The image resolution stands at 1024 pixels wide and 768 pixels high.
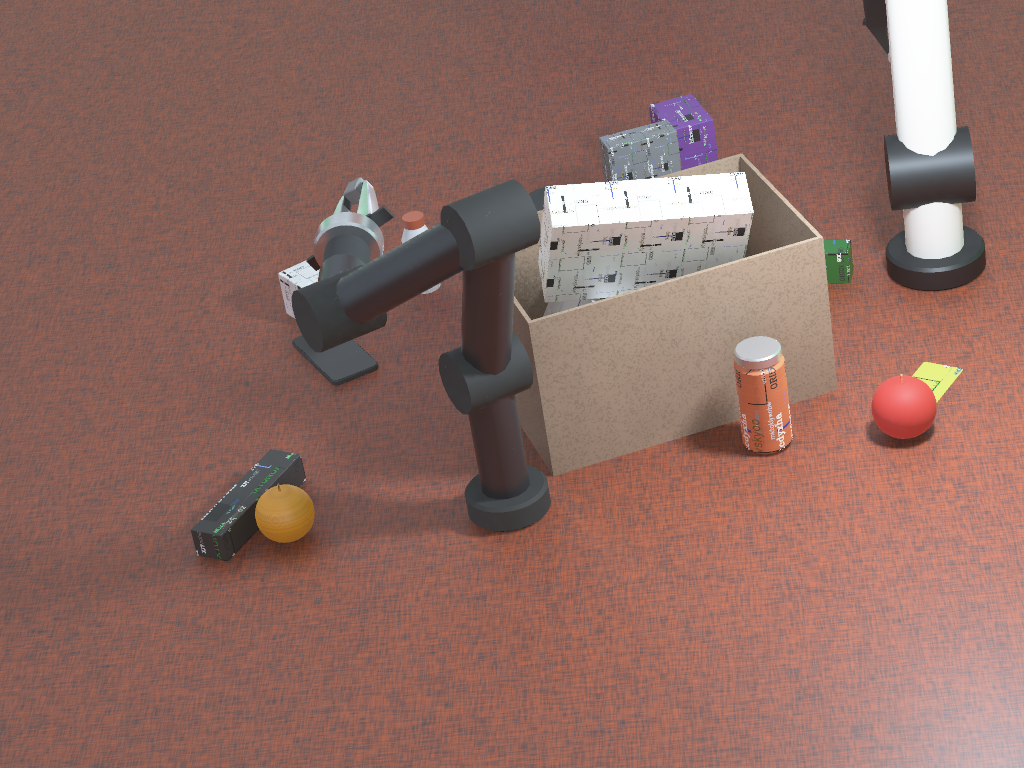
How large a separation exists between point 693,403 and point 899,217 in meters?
0.573

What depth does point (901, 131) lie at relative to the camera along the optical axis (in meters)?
3.464

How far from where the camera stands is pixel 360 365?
3.564 m

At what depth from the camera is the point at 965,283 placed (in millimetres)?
3526

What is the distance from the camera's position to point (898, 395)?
3207mm

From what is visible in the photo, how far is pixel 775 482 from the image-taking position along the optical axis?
3208mm

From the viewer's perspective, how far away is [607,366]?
3.237 meters

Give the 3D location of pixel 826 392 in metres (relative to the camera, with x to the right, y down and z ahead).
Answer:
(0.394, 0.011, 3.358)

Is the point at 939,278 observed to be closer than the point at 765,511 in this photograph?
No

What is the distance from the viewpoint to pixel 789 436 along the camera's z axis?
325.8cm

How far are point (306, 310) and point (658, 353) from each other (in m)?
0.458

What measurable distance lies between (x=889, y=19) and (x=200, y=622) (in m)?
1.157

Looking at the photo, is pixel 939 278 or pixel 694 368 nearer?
pixel 694 368

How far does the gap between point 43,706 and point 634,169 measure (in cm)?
113.1

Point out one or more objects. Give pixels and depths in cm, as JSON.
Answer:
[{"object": "phone", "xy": [338, 361], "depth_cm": 358.1}]

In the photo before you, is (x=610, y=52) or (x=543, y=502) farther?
(x=610, y=52)

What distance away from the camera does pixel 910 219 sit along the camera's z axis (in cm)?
351.7

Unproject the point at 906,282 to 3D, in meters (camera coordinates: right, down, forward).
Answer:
(0.521, -0.134, 3.538)
